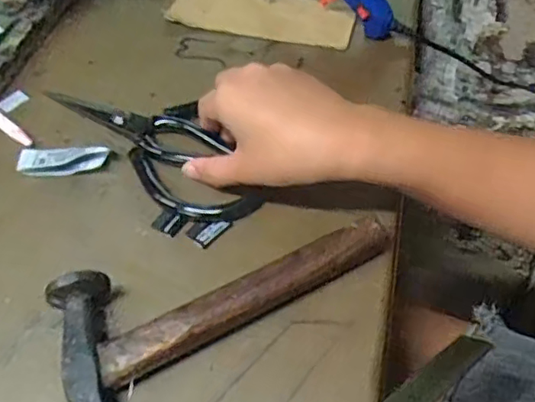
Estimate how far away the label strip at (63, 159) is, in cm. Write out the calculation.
Opposite edges: (17, 162), (106, 161)
Real size ≈ 6.1 cm
Size in pixels = √((106 - 17)² + (162 - 161)²) = 89 px
Focal length ≈ 580 px
Depth = focal length × real size / size in pixels = 580 × 6.1 / 89 = 39.8 cm
